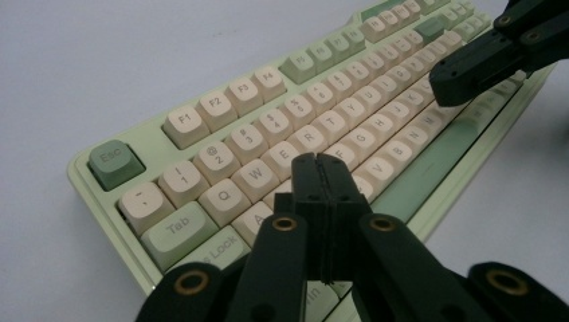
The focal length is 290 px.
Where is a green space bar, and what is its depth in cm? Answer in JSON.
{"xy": [397, 203], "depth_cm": 14.4}
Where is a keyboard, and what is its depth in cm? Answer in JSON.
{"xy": [179, 181], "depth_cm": 13.0}
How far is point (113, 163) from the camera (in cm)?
12.9
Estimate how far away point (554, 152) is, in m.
0.218
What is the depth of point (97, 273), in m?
0.136
